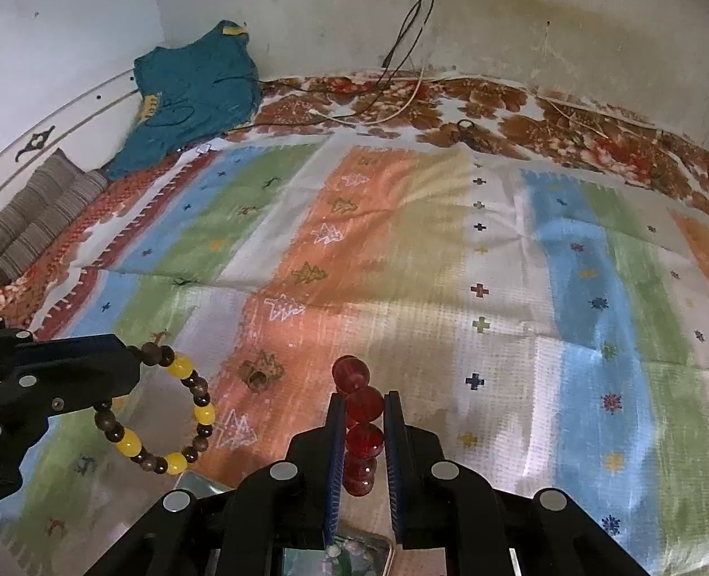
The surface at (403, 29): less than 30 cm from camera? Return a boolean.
false

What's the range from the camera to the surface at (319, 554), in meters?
0.185 m

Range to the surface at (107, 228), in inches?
21.4 in

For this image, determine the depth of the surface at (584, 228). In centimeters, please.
42.4 cm

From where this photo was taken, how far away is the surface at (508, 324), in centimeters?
30.7 cm

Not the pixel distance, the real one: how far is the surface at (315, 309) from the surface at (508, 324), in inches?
7.4 in

